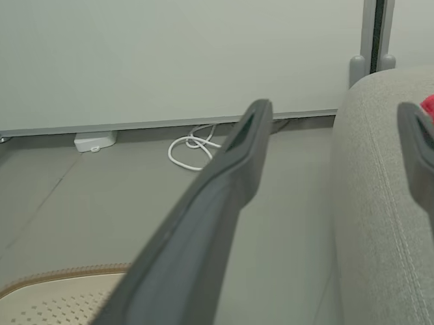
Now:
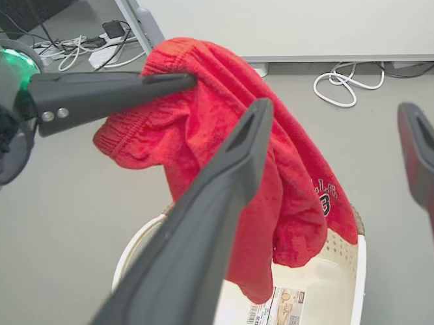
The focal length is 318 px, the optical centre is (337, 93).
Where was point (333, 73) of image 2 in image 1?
[190, 136]
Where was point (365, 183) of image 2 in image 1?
hidden
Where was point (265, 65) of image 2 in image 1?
[113, 133]
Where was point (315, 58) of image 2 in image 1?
[169, 123]
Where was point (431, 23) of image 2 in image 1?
[279, 85]
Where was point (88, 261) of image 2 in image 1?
out of view
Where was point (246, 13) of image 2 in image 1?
[86, 80]
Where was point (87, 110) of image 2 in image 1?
out of view
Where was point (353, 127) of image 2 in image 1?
hidden
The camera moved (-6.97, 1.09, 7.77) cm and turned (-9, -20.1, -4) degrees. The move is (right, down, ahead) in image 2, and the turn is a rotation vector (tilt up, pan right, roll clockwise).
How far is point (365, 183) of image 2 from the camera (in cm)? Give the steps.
Match in image 1: hidden, so can't triangulate
Depth by eye ≈ 61.2 cm
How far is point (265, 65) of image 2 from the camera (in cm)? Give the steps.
Match in image 1: (113, 133)
Lens distortion: too large to triangulate
Depth by eye ≈ 92.2 cm
